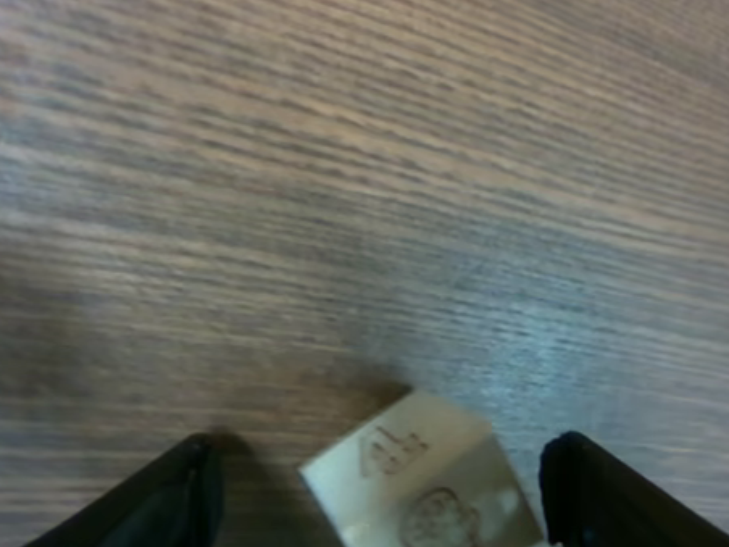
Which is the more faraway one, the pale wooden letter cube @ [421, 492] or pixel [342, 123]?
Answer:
Pixel [342, 123].
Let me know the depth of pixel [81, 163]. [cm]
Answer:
9.3cm.
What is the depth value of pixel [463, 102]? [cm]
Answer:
11.8cm.
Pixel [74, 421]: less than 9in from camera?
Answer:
Yes.
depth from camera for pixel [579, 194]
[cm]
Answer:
13.0cm.
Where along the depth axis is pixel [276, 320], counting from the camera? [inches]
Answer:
4.2in.
